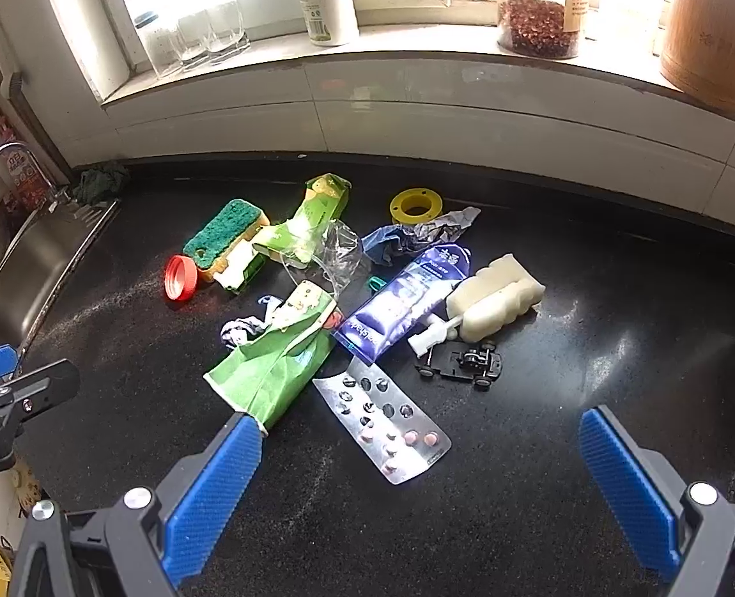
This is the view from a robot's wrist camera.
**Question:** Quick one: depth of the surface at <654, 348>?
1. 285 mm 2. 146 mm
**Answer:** 1

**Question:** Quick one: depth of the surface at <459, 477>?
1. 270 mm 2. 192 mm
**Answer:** 1

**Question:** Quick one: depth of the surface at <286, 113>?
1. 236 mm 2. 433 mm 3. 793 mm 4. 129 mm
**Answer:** 2

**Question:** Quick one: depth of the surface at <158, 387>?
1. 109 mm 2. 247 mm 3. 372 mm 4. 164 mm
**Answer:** 3

